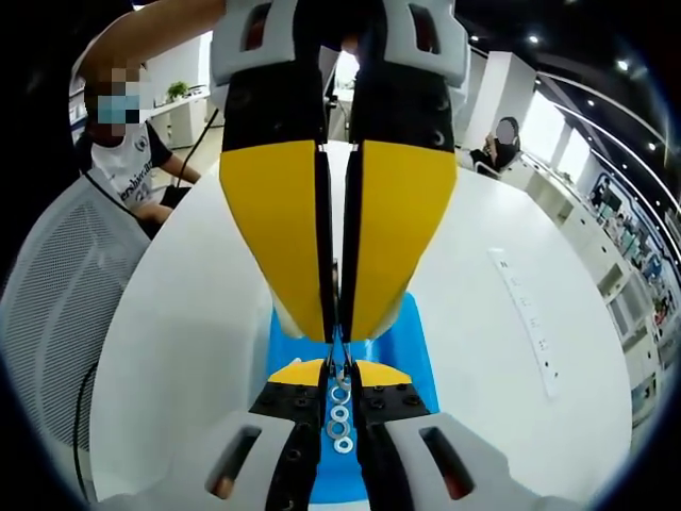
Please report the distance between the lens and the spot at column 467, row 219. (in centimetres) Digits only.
42.1

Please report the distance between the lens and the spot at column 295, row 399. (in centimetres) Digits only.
6.9

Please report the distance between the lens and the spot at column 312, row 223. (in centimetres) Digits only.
4.5

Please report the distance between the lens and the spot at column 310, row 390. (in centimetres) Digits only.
7.6

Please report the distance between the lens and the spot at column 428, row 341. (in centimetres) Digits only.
22.2

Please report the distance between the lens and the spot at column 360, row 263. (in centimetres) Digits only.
4.8

